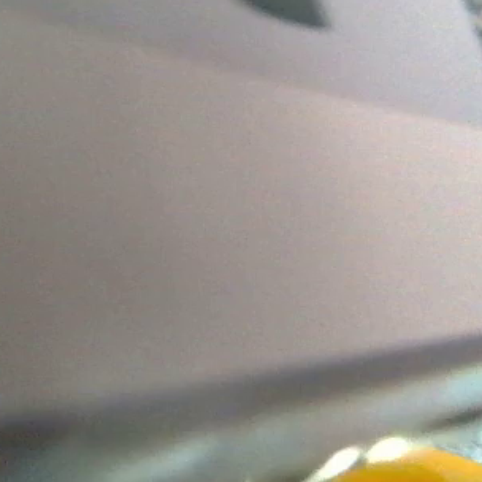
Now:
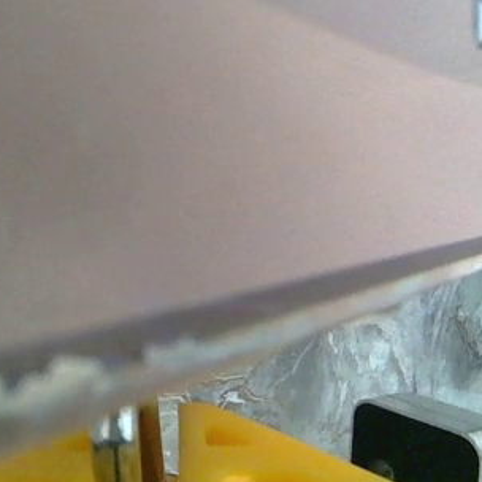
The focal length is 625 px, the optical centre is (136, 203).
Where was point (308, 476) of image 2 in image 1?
on the gripper
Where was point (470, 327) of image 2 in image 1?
out of view
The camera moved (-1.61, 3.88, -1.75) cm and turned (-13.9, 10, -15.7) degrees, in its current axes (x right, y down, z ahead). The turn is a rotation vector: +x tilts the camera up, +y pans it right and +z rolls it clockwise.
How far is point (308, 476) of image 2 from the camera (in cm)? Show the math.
Match in image 1: it moves with the camera, so can't triangulate
Depth by eye ≈ 6.8 cm
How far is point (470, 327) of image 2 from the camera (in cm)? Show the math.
Match in image 1: out of view, so can't triangulate
Depth by eye ≈ 39.2 cm
